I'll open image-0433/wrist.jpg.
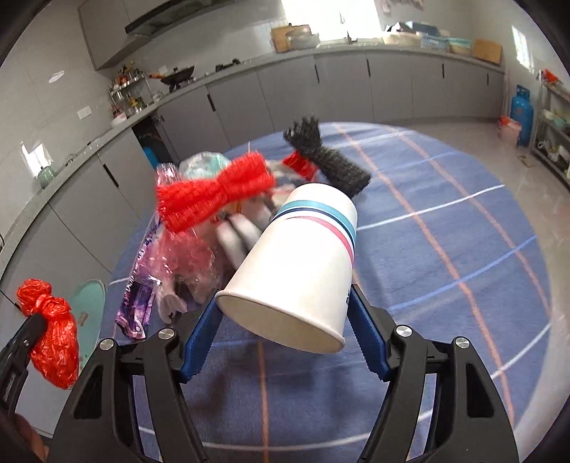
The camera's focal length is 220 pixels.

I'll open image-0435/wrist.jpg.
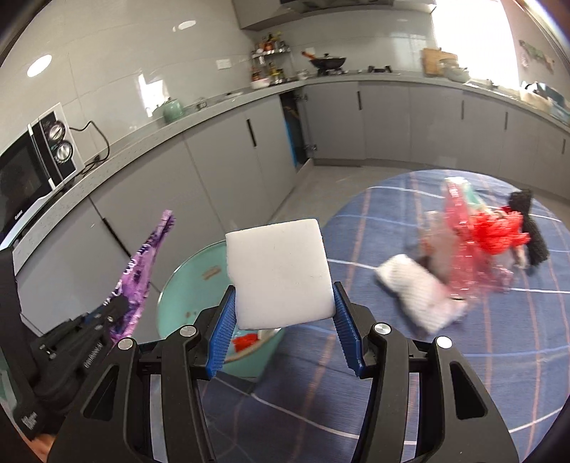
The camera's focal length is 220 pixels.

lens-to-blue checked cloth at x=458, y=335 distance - 15.2 centimetres
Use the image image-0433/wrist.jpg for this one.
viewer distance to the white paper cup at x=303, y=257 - 9.6 centimetres
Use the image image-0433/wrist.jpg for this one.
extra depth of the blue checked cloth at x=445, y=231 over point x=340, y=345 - 9.0 centimetres
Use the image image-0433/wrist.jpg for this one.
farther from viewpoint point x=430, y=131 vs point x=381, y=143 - point x=430, y=131
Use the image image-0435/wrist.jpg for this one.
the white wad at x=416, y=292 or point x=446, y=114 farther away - point x=446, y=114
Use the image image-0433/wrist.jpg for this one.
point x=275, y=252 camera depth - 9.8 centimetres
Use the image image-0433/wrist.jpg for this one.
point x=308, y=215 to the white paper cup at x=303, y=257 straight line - 2.6 centimetres
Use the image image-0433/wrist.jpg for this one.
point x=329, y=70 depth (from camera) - 127.0 centimetres
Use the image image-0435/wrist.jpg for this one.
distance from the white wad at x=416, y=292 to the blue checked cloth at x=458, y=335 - 7.3 centimetres
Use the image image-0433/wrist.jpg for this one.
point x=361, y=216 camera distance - 22.5 centimetres
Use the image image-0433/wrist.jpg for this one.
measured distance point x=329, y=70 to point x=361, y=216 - 160.1 centimetres
